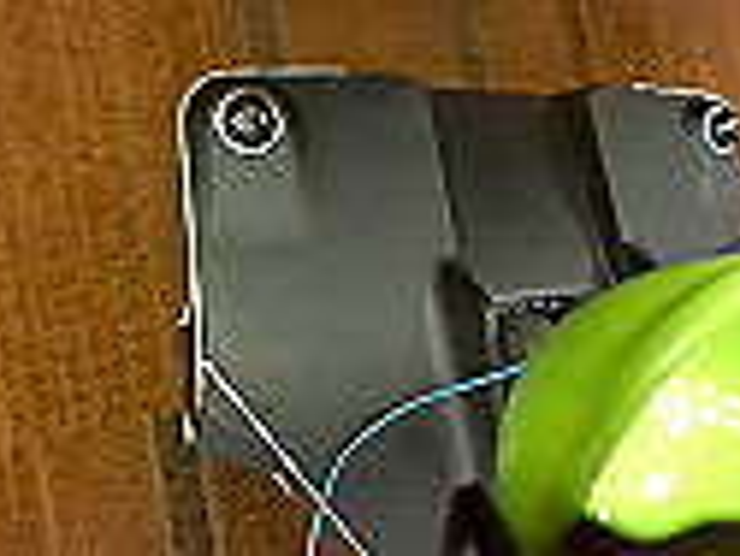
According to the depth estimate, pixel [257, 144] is 463 millimetres from the camera.
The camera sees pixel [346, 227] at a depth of 472 millimetres.
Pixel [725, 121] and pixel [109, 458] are 851 millimetres apart.
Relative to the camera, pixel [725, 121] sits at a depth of 614 millimetres.
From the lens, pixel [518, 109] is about 589 millimetres away.
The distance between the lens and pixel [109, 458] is 681 millimetres.
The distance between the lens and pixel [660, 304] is 109 millimetres.
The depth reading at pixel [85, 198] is 698 millimetres.
